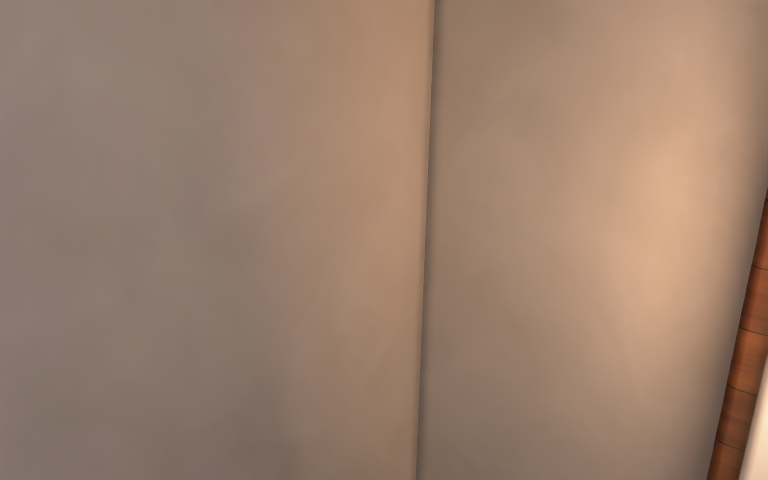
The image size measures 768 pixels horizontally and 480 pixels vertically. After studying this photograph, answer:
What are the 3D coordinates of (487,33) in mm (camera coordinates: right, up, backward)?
(280, 558, -1704)

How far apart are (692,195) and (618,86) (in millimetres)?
312

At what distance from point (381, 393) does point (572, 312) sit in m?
0.648

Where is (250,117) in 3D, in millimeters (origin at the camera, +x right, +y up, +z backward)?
(-288, 264, -1359)

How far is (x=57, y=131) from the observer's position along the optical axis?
1051 millimetres

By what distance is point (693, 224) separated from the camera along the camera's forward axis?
148.5 cm

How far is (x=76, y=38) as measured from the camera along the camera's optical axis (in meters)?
1.044

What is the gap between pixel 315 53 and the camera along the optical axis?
1468 mm

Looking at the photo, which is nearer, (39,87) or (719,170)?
(39,87)

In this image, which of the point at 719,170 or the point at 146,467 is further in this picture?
the point at 719,170

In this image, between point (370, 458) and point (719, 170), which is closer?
point (719, 170)

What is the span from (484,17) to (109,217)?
3.603 feet

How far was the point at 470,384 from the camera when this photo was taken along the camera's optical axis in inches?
79.44

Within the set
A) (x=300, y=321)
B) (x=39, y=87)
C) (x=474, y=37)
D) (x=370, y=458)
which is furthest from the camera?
(x=370, y=458)

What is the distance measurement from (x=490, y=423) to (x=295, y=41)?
1.301m

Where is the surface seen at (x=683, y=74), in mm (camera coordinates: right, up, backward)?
(677, 374, -1425)

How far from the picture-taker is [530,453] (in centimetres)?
193.1

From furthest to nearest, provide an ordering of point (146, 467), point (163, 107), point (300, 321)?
point (300, 321) > point (146, 467) > point (163, 107)

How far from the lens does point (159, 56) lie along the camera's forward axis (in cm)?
116.6

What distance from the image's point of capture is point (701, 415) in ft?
5.168

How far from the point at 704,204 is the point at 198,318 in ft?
3.851

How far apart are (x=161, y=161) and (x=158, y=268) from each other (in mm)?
214

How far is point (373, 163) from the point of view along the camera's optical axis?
1718mm
